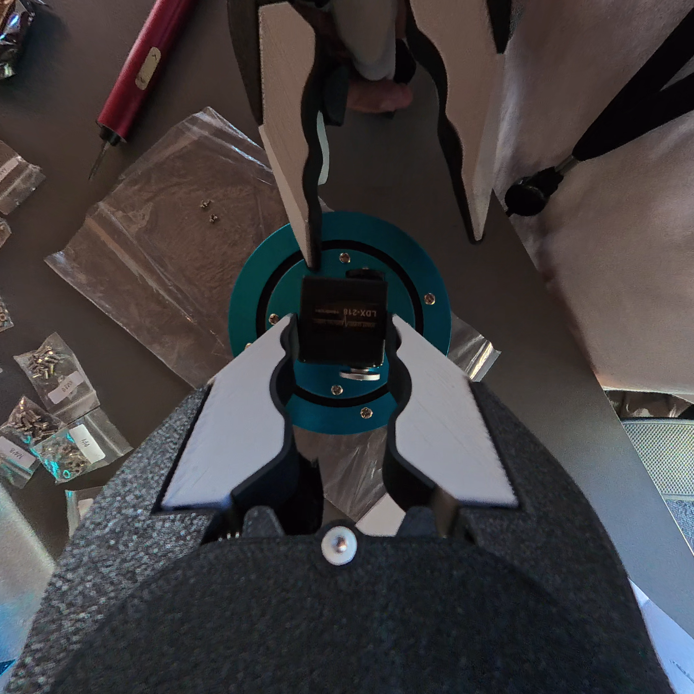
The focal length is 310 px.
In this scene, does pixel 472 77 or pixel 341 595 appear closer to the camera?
pixel 341 595

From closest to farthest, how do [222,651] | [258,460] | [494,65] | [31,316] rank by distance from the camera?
1. [222,651]
2. [258,460]
3. [494,65]
4. [31,316]

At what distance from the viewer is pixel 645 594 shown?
0.250m

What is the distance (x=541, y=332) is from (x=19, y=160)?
423 mm

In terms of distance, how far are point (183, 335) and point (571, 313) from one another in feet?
0.993

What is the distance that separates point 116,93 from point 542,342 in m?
0.366

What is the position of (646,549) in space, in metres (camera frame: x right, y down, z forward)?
(0.241, 0.164, 0.251)

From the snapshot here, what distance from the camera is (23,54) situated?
0.753 ft

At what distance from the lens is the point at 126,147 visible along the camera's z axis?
234 mm

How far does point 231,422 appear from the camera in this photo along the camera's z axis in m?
0.079

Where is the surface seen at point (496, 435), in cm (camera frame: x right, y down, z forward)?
(3.7, 2.2, 7.7)

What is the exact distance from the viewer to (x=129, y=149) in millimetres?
234

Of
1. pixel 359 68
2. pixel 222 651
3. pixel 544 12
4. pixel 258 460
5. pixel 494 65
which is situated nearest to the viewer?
pixel 222 651

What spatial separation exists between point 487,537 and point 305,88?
0.163 m

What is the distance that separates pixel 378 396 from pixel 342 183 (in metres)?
0.173

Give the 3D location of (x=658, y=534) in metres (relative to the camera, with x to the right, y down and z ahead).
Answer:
(0.252, 0.152, 0.252)

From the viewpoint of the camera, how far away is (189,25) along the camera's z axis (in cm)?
23.5

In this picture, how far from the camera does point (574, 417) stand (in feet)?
0.820

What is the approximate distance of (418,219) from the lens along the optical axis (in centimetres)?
24.4

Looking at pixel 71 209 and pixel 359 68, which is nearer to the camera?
pixel 359 68

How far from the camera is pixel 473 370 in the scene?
246 millimetres

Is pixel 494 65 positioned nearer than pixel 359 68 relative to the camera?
Yes

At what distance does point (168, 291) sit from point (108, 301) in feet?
0.151
